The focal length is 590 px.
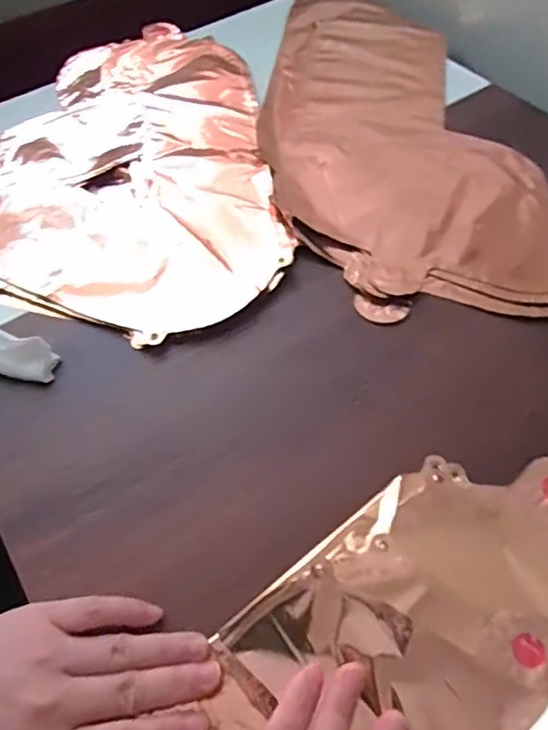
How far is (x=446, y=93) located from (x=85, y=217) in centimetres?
38.2

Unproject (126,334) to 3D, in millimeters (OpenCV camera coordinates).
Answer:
(-105, -23, 416)

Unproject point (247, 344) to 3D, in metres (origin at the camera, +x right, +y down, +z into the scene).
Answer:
(-0.019, -0.015, 0.414)

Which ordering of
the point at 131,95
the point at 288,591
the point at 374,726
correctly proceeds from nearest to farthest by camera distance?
the point at 374,726 → the point at 288,591 → the point at 131,95

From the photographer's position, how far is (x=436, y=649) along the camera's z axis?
0.307m

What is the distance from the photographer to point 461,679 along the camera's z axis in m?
0.301

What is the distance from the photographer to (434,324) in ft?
1.395

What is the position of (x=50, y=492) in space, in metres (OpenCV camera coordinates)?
(-0.136, 0.076, 0.359)

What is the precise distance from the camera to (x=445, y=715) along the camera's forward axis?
0.295 meters

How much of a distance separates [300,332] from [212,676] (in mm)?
218

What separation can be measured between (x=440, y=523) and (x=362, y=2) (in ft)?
2.031

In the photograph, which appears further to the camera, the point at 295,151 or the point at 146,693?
the point at 295,151

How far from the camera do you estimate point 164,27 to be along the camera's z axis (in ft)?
2.165

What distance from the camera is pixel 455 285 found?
1.467ft

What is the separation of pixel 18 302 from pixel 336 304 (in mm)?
237

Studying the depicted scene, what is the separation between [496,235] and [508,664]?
12.25 inches

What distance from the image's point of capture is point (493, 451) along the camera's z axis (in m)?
0.372

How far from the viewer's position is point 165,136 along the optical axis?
540 millimetres

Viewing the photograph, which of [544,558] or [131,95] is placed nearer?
[544,558]

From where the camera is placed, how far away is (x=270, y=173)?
51.5 cm

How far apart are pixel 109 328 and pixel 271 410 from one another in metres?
0.133

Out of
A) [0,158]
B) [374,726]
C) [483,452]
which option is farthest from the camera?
[0,158]

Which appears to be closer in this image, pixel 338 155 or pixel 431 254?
pixel 431 254
